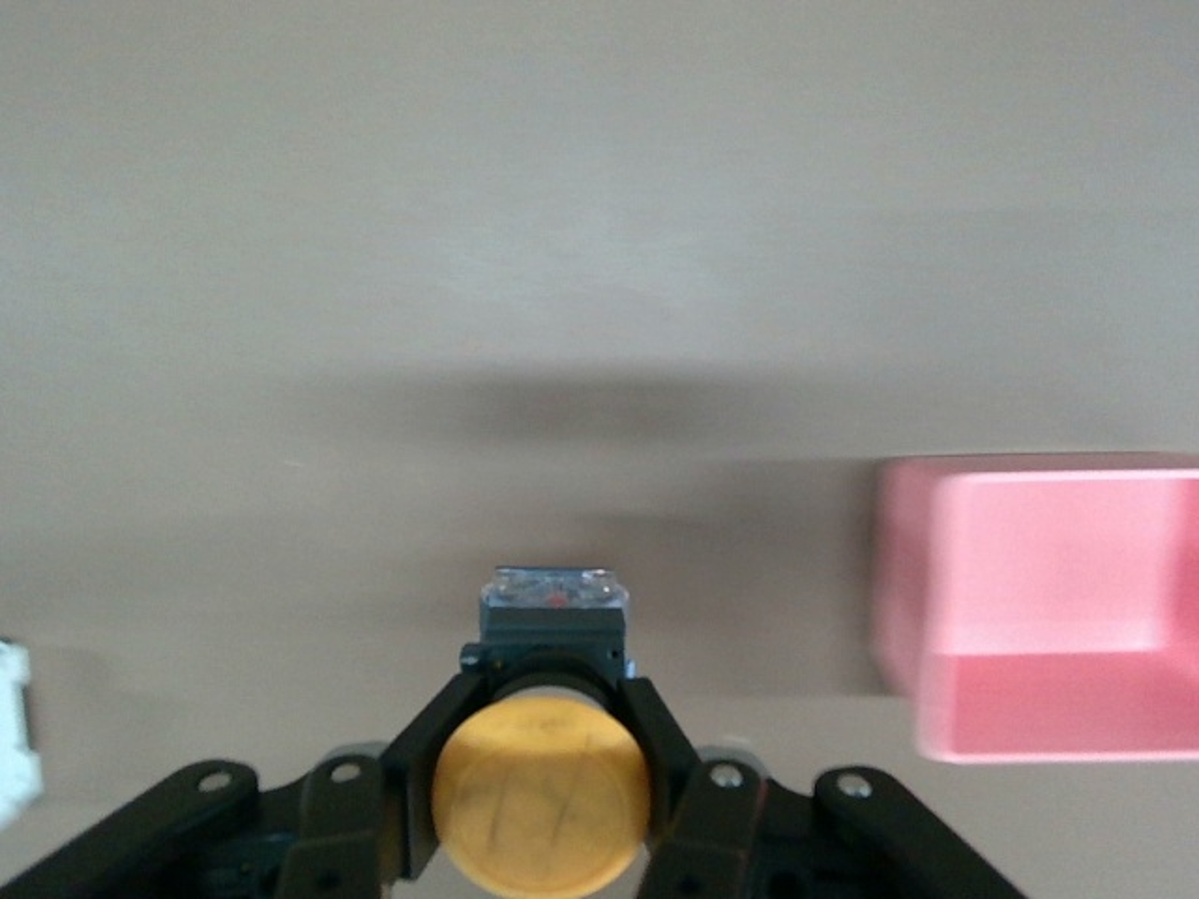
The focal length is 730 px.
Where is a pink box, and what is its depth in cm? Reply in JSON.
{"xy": [1038, 575], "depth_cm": 32.4}
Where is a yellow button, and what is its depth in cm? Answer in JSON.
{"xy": [544, 778], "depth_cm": 12.2}
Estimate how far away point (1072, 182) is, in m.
0.30
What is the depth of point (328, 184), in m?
0.29
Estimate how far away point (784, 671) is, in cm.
33.3
